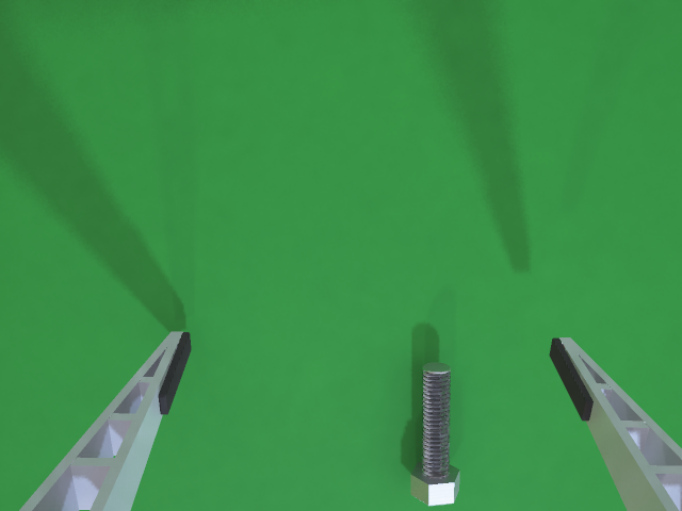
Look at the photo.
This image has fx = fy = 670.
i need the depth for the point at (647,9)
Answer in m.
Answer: It's roughly 0.178 metres from the lens.
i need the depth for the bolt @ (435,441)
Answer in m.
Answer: It's roughly 0.186 metres from the lens.
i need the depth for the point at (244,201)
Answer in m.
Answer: It's roughly 0.174 metres from the lens.
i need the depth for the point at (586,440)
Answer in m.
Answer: It's roughly 0.203 metres from the lens.
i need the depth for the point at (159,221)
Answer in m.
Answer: It's roughly 0.172 metres from the lens.
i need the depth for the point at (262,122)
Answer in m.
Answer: It's roughly 0.170 metres from the lens.
